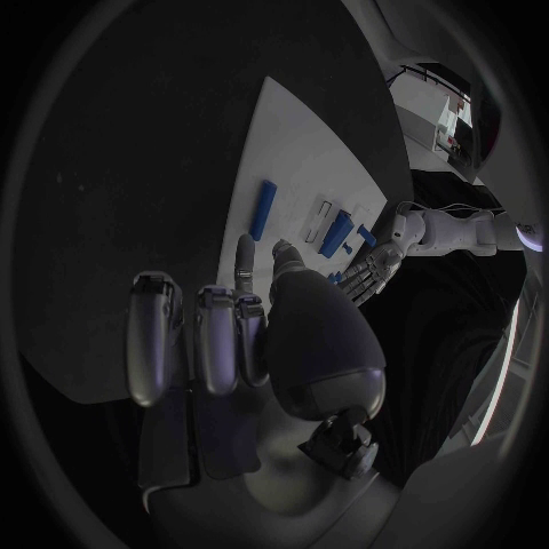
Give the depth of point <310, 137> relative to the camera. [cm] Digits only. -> 13.8
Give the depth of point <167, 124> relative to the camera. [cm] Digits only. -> 7.4
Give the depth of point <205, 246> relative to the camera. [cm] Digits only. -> 15.4
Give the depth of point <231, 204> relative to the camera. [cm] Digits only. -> 14.0
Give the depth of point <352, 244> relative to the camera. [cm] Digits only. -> 36.3
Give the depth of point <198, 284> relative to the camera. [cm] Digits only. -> 17.9
